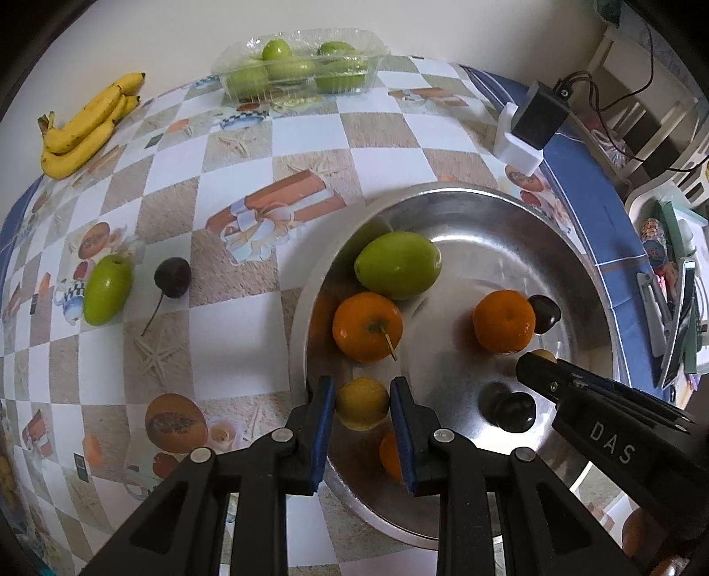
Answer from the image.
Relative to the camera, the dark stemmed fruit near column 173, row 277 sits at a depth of 5.7 in.
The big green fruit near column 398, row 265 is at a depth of 5.5 in.
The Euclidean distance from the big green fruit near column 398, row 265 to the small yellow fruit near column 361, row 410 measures 3.0 in.
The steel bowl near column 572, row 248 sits 6.3 in from the camera.
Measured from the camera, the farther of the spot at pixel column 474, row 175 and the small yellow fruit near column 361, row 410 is the spot at pixel column 474, row 175.
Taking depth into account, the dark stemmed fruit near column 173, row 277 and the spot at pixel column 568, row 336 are 11.4 in apart.
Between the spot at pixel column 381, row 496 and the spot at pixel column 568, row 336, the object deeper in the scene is the spot at pixel column 568, row 336.
